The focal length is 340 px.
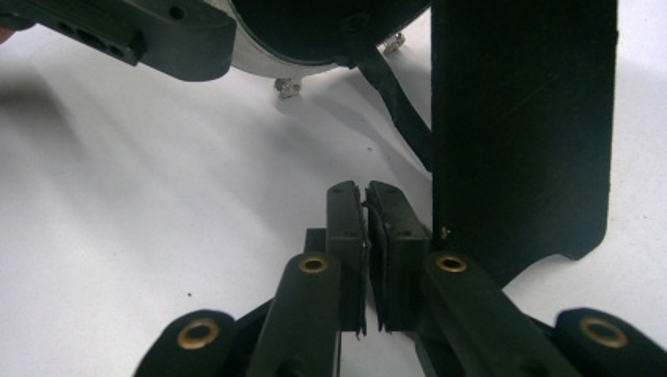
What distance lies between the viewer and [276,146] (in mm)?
146

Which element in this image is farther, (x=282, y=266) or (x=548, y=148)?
(x=282, y=266)

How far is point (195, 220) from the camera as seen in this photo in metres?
0.129

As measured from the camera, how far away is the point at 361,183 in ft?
0.442

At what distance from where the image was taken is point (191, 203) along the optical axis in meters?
0.133

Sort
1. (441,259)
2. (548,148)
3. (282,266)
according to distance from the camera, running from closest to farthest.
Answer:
1. (441,259)
2. (548,148)
3. (282,266)

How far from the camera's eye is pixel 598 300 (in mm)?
107

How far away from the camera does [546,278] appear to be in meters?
0.111

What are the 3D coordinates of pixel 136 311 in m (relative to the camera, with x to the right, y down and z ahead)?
(-0.065, 0.041, 0.113)

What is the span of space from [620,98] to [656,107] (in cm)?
1.4

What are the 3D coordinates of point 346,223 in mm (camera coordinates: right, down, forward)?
(3, 8, 78)

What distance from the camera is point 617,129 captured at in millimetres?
142

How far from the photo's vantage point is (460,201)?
76 millimetres

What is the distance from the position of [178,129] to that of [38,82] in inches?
3.51

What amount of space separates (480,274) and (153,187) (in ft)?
0.413

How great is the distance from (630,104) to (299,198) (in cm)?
14.9

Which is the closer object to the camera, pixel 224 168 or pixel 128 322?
pixel 128 322
